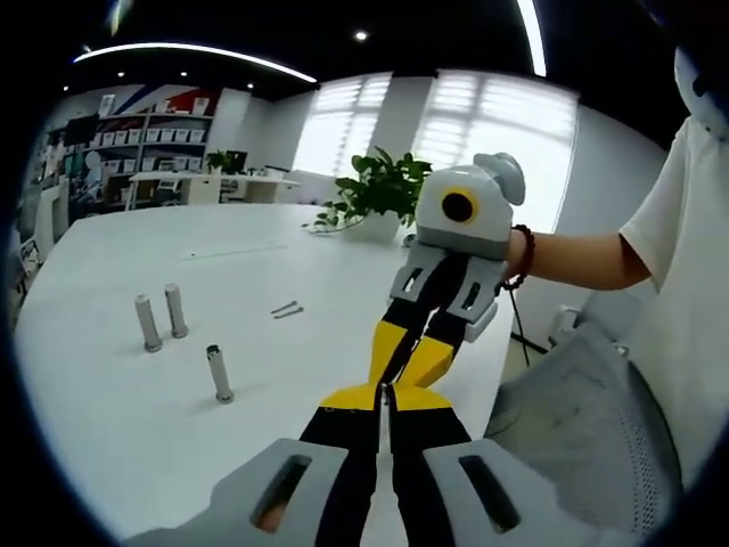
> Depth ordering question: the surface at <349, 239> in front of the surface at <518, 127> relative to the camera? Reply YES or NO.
YES.
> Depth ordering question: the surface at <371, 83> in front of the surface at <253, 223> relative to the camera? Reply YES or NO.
NO.
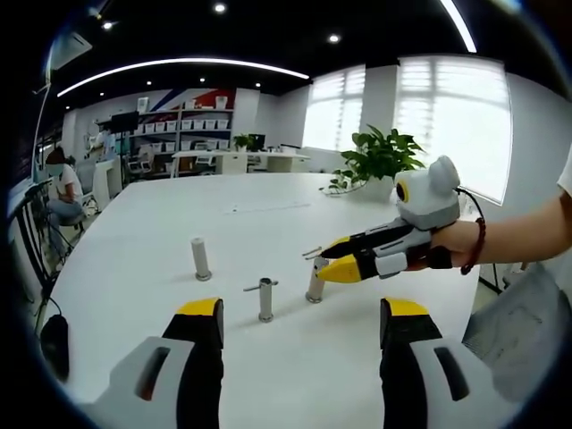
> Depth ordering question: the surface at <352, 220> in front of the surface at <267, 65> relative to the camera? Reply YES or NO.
YES.
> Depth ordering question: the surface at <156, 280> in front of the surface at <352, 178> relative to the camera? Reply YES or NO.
YES.
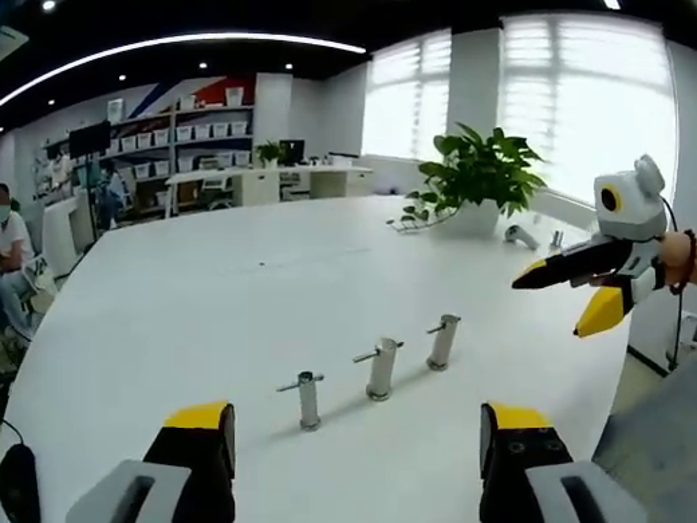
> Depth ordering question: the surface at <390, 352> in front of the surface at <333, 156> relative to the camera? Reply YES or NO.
YES.
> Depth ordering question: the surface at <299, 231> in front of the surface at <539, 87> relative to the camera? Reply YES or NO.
YES.
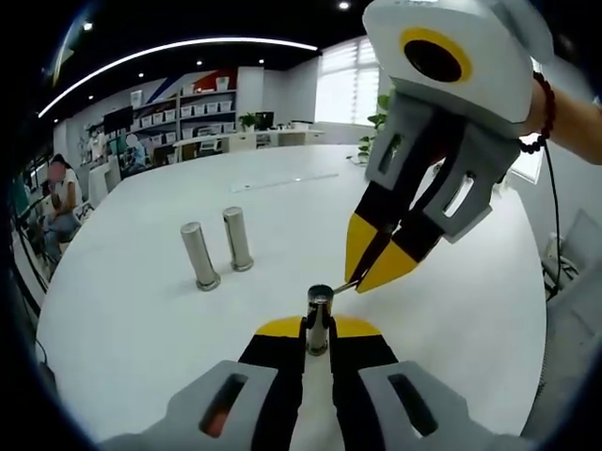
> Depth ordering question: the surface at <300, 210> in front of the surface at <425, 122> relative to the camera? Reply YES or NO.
NO.
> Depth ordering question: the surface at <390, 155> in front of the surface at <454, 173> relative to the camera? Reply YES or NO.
NO.
